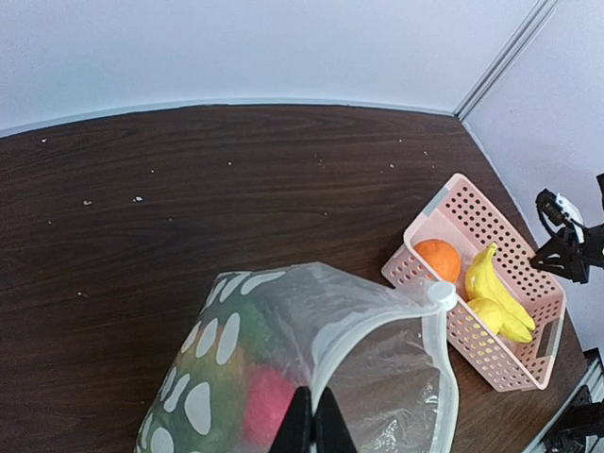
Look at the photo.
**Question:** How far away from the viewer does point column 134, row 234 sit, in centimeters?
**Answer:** Point column 134, row 234 sits 34.5 centimeters from the camera.

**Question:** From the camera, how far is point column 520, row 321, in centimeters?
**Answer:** Measured from the camera, point column 520, row 321 is 41.0 centimeters away.

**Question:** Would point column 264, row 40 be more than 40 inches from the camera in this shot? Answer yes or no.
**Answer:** No.

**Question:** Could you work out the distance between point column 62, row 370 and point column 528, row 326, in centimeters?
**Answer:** Point column 528, row 326 lies at a distance from point column 62, row 370 of about 63.9 centimeters.

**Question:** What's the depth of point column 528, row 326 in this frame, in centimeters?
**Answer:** Point column 528, row 326 has a depth from the camera of 41.5 centimeters.

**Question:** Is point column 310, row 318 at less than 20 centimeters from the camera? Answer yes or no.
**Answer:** Yes.

